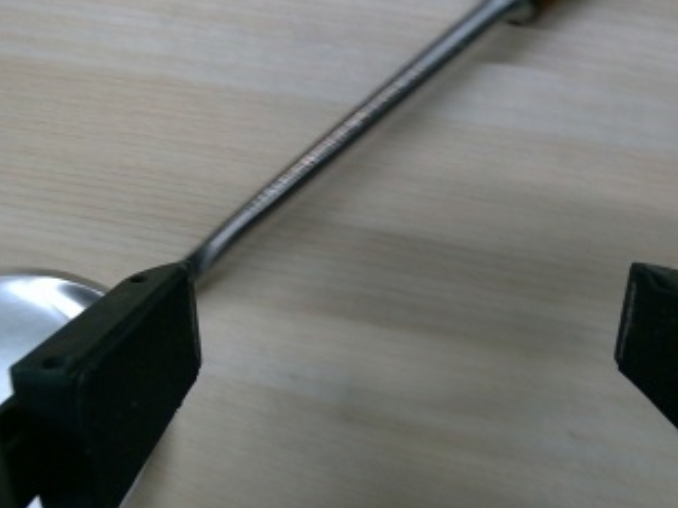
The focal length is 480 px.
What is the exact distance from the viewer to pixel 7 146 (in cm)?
15.3

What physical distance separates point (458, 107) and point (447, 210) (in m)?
0.029

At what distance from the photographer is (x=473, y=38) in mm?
128

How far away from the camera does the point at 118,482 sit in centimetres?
6.9

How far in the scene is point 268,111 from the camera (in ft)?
0.458

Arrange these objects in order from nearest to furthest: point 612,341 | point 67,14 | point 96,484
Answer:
point 96,484
point 612,341
point 67,14

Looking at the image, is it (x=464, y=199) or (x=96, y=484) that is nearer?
(x=96, y=484)

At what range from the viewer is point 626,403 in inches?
4.81

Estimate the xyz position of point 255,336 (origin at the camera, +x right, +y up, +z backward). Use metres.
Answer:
(-0.024, -0.024, -0.139)

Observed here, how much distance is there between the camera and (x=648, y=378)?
8.3 cm

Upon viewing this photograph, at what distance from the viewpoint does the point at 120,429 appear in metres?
0.070

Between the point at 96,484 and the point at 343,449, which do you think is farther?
the point at 343,449

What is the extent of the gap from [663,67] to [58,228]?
0.179 m

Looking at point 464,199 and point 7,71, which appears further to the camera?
point 7,71

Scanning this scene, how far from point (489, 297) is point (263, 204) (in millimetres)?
68

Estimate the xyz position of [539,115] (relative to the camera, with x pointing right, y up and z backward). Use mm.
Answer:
(55, 37, -127)

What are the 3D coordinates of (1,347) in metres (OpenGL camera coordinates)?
(-0.100, -0.028, -0.147)

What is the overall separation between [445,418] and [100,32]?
0.153m

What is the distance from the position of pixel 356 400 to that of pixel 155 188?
8.5 centimetres

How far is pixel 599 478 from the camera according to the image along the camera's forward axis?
12.3 cm

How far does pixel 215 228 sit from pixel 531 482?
0.369 ft

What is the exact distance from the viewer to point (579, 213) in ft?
0.410

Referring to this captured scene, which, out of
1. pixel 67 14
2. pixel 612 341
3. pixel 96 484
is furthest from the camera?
pixel 67 14
